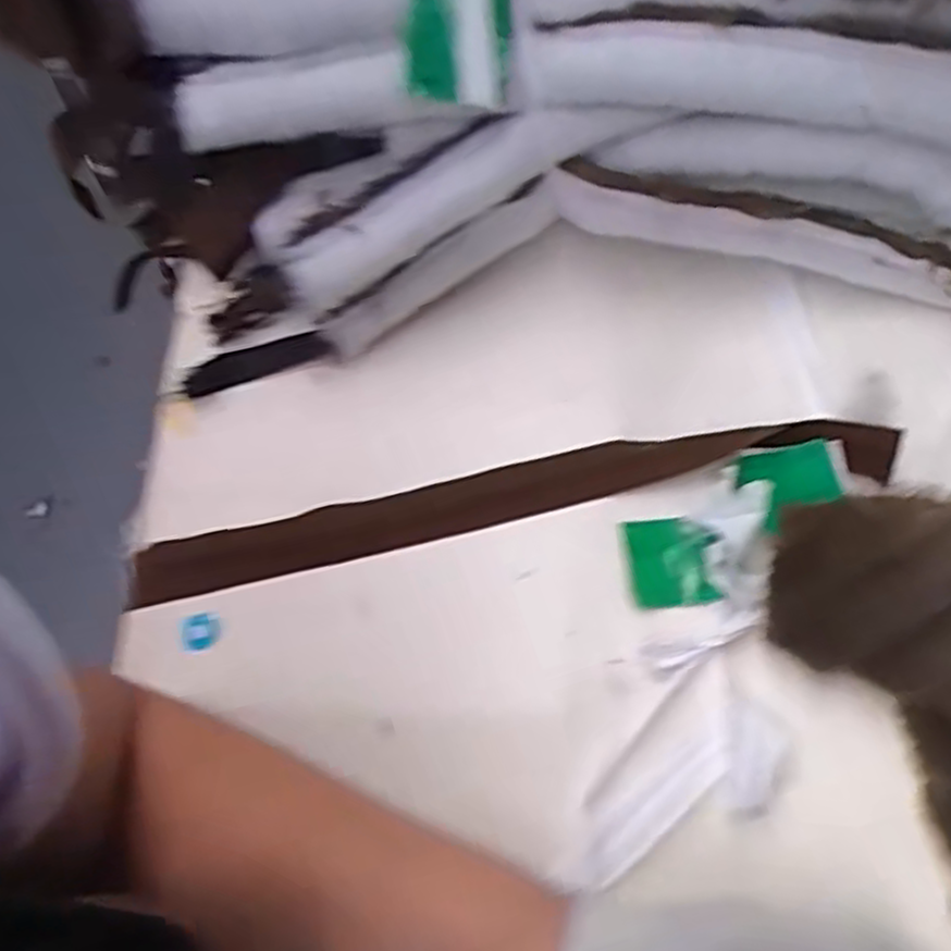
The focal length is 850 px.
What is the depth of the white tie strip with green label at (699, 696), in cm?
39.2
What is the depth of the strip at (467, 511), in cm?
43.1
